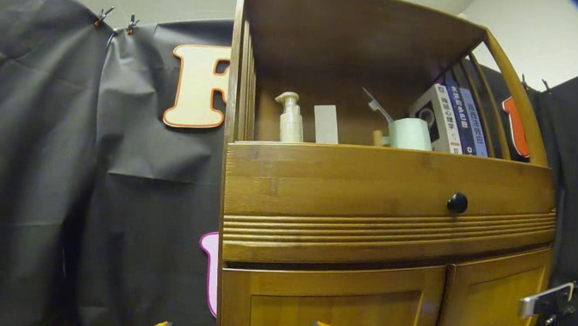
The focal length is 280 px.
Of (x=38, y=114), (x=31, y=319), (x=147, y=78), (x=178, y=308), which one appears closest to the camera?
(x=31, y=319)

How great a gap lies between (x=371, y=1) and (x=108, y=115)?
0.689 metres

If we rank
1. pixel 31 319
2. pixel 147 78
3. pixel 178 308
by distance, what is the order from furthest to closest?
pixel 147 78 → pixel 178 308 → pixel 31 319

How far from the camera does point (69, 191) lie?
1.378ft

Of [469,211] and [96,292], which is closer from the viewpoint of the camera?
[469,211]

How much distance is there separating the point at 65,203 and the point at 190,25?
2.412ft

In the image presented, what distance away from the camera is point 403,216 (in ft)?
0.954

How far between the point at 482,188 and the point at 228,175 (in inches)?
12.89

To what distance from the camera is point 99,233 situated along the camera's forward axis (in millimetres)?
487

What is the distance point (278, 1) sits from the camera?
49.4cm

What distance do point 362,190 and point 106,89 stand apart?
2.274ft

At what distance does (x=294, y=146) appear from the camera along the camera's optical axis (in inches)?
11.98

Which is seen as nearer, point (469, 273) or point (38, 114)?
point (469, 273)

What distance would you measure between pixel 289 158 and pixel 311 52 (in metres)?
0.488

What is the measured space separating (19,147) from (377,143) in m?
0.698

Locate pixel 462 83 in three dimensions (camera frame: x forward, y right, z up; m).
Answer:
(0.614, 0.475, 0.257)

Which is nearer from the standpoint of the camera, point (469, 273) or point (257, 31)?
point (469, 273)

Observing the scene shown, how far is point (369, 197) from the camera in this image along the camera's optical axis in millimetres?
294

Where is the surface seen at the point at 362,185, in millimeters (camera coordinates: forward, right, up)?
(296, 81, -27)

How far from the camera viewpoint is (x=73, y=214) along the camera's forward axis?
0.426m

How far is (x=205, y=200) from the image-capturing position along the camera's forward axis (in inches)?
24.20

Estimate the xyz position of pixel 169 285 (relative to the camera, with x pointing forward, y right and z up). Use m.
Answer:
(0.545, -0.277, -0.324)

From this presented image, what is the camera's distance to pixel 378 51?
25.20 inches
